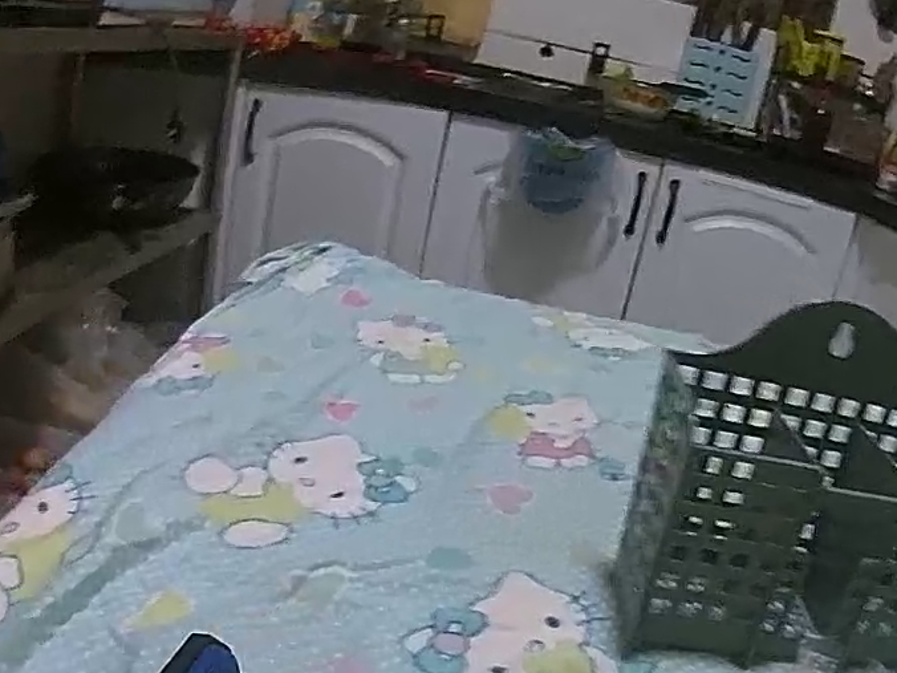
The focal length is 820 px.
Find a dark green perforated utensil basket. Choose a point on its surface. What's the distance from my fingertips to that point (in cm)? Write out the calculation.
Where the fingertips would meet: at (561, 640), depth ≈ 13.1 cm
Dark green perforated utensil basket: at (811, 494), depth ≈ 33.8 cm
Ahead = object depth − fingertip depth = 33.8 − 13.1 = 20.7 cm
Right of the fingertips ≈ 10.6 cm
Down from the fingertips ≈ -0.6 cm
Straight-line distance = √(ahead² + right² + down²) = √(20.7² + 10.6² + (-0.6)²) = 23.3 cm
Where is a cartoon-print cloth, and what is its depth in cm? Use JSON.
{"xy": [368, 475], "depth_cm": 44.9}
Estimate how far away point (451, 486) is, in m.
0.460
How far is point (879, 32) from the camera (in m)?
1.872
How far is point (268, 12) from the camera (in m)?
1.667
